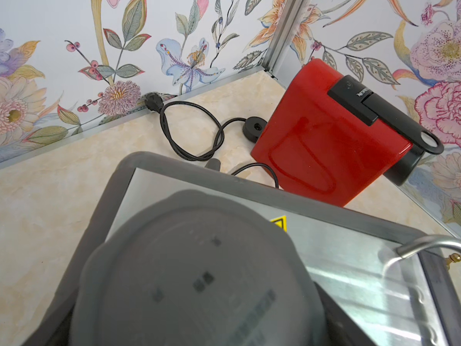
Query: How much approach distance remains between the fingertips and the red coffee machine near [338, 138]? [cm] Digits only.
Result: 28.9
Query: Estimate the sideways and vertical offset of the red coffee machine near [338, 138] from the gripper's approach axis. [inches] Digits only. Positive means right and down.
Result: +8.1, +2.8
